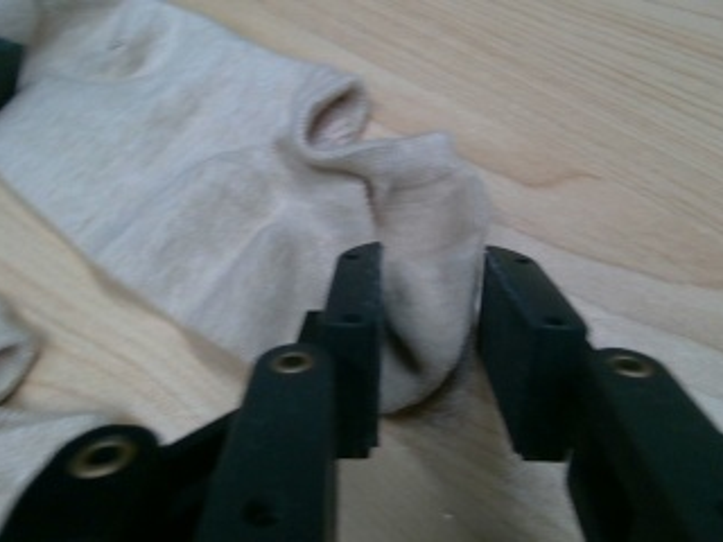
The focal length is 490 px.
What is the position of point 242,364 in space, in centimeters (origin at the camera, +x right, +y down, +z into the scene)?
(-2.4, 1.9, 10.2)

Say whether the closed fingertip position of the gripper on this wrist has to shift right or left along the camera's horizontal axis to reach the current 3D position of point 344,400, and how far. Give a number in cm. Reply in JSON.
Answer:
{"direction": "left", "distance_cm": 1.8}

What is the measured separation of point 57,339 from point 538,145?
13.1cm

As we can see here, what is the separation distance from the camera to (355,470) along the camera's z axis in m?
0.100

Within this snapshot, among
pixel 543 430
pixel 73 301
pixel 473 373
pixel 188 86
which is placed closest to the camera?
pixel 543 430

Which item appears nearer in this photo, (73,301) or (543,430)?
(543,430)

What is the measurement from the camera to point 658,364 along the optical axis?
0.066 metres

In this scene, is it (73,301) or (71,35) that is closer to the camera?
(73,301)

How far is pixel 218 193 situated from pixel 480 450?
0.081 metres

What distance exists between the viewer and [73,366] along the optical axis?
116 millimetres

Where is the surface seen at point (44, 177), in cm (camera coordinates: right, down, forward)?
(-8.3, -2.5, 13.3)

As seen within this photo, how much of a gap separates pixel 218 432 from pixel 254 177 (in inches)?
2.77

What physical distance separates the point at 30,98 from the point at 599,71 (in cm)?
17.0

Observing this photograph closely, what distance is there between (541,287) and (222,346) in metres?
0.064

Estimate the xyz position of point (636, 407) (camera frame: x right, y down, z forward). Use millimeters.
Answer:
(33, 17, 58)

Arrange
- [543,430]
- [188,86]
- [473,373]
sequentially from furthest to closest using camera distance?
[188,86], [473,373], [543,430]

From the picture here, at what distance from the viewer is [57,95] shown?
14.9 cm

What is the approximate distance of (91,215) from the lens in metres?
0.121

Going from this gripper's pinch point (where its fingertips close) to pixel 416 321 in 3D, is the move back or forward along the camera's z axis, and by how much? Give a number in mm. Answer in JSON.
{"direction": "back", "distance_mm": 17}

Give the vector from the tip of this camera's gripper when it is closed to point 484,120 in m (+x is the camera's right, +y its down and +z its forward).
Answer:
(0.020, -0.050, 0.027)

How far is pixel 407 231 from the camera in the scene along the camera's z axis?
0.353ft

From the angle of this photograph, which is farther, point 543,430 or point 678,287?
point 678,287

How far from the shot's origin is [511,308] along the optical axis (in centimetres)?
7.7

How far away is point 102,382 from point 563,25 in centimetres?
16.7

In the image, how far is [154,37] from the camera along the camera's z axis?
158 mm

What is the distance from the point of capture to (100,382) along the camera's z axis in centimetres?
11.3

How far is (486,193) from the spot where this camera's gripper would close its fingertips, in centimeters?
3.0
